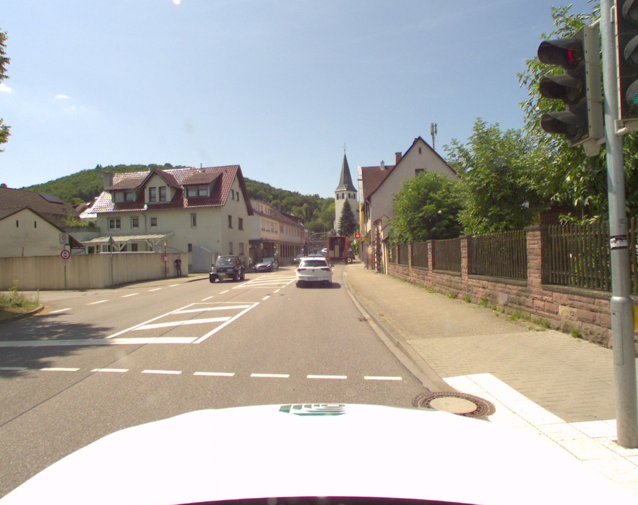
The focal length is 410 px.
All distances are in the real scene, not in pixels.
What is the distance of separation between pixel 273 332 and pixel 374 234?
29.5m

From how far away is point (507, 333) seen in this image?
7022 mm

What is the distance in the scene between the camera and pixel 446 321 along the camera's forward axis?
27.9 feet

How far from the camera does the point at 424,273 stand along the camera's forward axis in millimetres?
16021

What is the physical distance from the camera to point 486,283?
32.7 feet

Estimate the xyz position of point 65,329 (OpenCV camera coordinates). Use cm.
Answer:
(-562, 168, 881)

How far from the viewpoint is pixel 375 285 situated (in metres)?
18.6

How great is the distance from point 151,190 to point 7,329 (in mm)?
36810

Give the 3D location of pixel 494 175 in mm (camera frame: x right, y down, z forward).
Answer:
(4492, -1932, 10520)

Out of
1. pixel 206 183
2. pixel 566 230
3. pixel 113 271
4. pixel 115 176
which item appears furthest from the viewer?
pixel 115 176

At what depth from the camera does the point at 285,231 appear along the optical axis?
231ft

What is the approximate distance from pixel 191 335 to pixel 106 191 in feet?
138

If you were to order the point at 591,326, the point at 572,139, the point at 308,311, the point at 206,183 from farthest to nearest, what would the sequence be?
1. the point at 206,183
2. the point at 308,311
3. the point at 591,326
4. the point at 572,139

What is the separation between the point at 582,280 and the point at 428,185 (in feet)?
43.3

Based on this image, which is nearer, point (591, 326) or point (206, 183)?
point (591, 326)

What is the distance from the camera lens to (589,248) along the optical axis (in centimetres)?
652

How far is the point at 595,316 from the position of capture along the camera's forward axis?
20.0 feet

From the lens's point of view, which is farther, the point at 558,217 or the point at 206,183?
the point at 206,183

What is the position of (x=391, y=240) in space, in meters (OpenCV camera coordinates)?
(4.31, -0.68, 24.44)

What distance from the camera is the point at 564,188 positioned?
25.1 ft

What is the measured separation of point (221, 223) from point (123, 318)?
31699 mm

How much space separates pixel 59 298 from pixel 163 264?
38.1ft

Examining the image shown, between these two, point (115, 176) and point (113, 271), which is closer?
point (113, 271)
